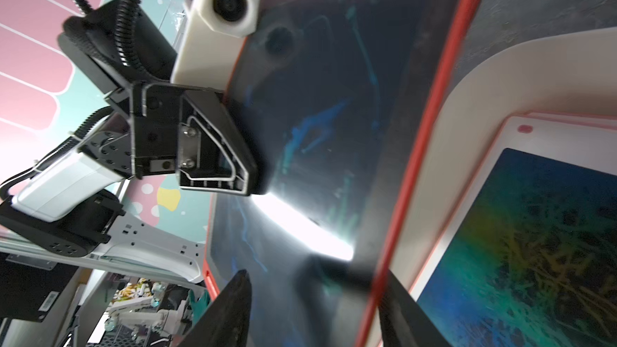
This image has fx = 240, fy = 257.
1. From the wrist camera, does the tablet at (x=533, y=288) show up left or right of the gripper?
right
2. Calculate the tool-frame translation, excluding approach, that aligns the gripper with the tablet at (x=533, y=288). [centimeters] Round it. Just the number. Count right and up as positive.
14, -6
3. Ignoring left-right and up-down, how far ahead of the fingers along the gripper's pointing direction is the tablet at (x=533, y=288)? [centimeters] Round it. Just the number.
4
